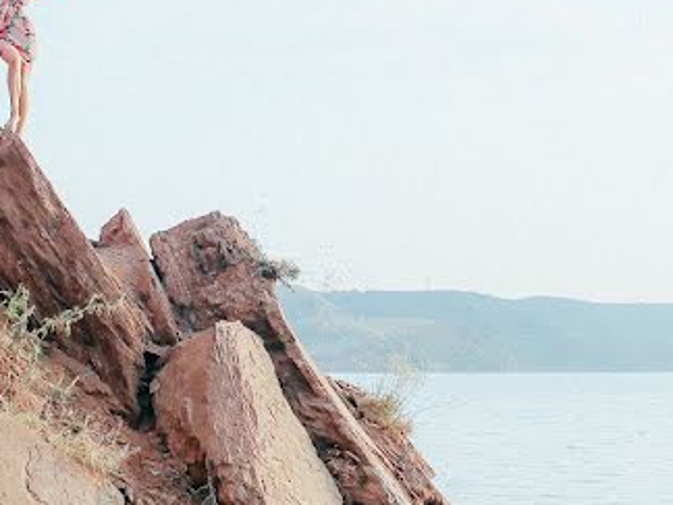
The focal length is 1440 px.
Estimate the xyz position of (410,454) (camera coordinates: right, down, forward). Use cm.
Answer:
(87, 235, 1705)

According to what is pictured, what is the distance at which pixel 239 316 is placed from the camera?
1622cm

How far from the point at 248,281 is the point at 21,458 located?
14.7 feet

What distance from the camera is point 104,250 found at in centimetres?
1693

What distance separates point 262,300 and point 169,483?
9.44 feet

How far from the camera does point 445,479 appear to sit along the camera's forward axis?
37.1 metres

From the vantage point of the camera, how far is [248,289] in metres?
16.4

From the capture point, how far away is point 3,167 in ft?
50.9

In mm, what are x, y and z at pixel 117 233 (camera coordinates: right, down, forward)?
(-2590, -234, 17285)

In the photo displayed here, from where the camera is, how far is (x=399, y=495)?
15.5m

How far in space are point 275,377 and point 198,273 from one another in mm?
2234

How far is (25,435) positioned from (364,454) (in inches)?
152

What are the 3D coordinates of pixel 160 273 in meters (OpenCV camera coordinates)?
(-2.06, 0.23, 17.20)

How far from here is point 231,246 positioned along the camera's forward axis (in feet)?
55.7

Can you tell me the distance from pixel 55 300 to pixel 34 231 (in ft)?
2.47

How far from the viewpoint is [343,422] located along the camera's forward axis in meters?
15.5

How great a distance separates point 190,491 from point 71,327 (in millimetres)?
2410

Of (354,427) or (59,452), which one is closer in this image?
(59,452)

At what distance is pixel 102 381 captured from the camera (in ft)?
49.6
